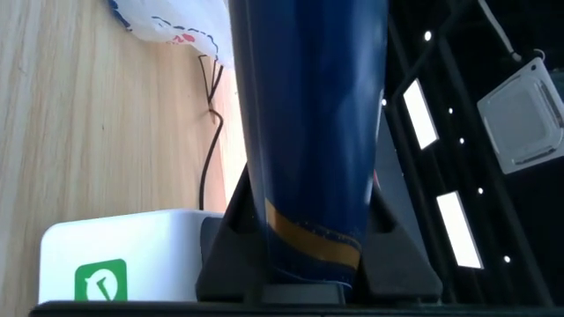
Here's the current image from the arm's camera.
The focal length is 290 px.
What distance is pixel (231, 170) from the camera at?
About 460 mm.

